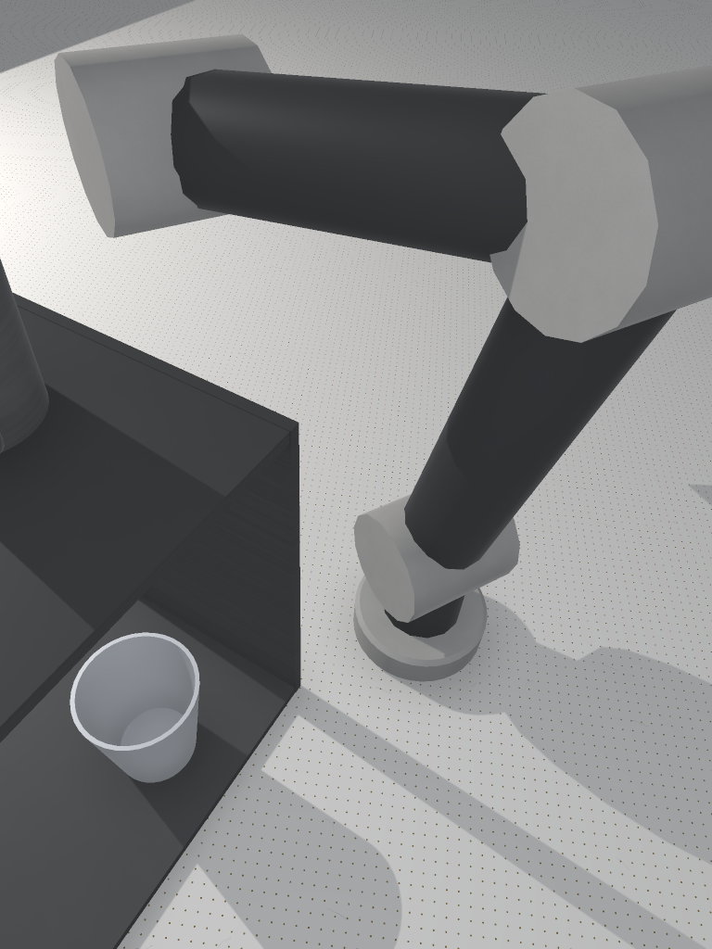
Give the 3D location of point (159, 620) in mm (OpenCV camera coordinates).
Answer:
(-176, 131, 624)

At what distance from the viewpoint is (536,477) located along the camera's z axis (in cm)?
40.7

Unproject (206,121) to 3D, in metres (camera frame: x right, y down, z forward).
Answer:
(-0.072, -0.171, 0.337)

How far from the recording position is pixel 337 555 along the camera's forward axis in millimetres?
693

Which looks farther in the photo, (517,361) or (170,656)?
(170,656)

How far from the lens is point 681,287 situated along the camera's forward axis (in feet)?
0.83

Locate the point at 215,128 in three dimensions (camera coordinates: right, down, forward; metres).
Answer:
(-0.067, -0.166, 0.334)

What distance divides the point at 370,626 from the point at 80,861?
0.27 m

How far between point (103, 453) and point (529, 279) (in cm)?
22.0

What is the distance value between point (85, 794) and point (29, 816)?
0.04m

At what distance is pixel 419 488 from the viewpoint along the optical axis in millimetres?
480

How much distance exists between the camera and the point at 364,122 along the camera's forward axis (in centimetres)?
29.9

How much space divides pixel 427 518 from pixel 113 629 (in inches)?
12.49

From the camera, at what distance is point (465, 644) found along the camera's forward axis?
59.4 centimetres

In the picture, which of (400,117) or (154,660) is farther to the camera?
(154,660)

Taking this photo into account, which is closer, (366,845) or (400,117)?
(400,117)

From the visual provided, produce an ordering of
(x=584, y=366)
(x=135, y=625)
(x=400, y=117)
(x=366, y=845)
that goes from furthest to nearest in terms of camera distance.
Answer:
1. (x=135, y=625)
2. (x=366, y=845)
3. (x=584, y=366)
4. (x=400, y=117)

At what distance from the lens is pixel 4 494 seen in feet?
1.08

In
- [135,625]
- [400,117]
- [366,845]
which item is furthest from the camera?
[135,625]

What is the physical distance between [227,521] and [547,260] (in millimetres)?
276

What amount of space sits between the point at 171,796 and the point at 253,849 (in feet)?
0.24

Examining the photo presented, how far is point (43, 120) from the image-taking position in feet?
4.52

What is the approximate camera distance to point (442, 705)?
0.59 meters
